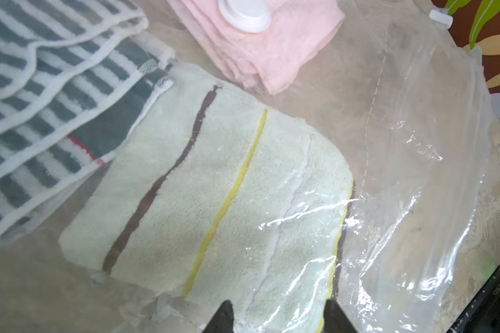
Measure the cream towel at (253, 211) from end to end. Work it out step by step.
True span: about 19.2 cm
Edges: (117, 157), (337, 245)
Apparent span = sqrt((337 - 117)^2 + (245 - 157)^2) = 237 px
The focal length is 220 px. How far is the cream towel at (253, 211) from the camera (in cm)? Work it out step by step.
Depth = focal length * true span / apparent span = 220 * 19.2 / 237 = 17.8 cm
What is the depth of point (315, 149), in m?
0.207
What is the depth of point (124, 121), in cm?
16.3
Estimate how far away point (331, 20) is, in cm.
25.5
